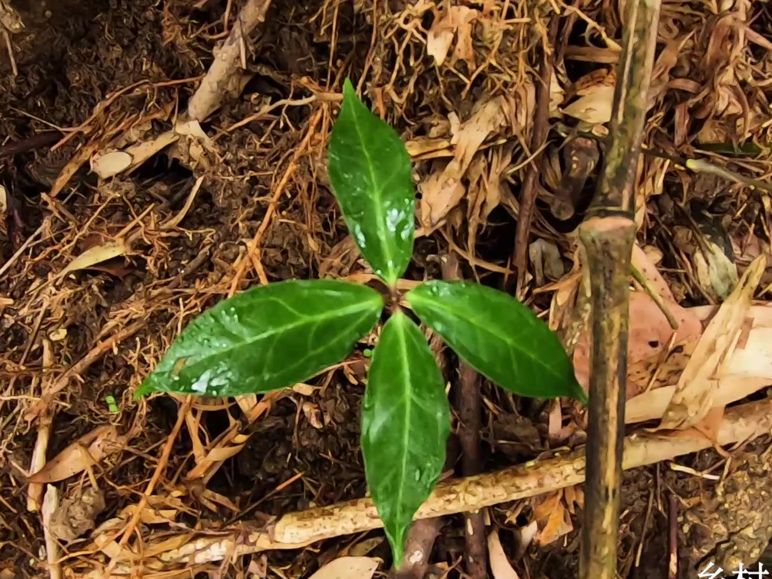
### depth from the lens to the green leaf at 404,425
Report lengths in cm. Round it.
Estimated at 37 centimeters.

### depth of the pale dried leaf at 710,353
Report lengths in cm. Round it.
Estimated at 46 centimeters.

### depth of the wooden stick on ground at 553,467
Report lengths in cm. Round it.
Estimated at 45 centimeters.

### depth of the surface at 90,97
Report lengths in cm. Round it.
Estimated at 50 centimeters.

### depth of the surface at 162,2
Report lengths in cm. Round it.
Estimated at 48 centimeters.

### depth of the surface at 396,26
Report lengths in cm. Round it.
Estimated at 44 centimeters.

